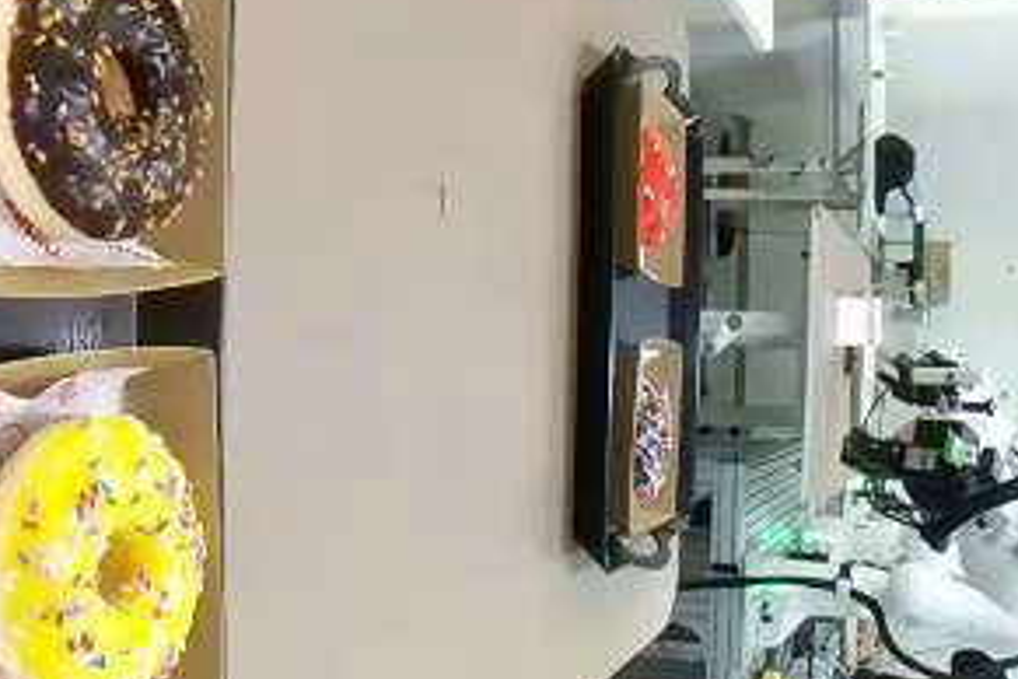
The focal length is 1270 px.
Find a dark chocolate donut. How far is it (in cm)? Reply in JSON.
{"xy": [113, 173], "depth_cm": 35.6}
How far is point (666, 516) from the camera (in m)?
1.024
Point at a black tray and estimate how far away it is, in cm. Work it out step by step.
Pixel: (627, 306)
Opposite edges: (634, 565), (644, 61)
Size in pixels = √((644 − 634)² + (565 − 61)²) = 504 px
True size ≈ 38.8 cm
Distance = focal length × true size / size in pixels = 1270 × 38.8 / 504 = 97.8 cm
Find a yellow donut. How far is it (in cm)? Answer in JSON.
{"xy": [89, 533], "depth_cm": 36.0}
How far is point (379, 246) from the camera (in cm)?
60.3
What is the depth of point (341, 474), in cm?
58.9
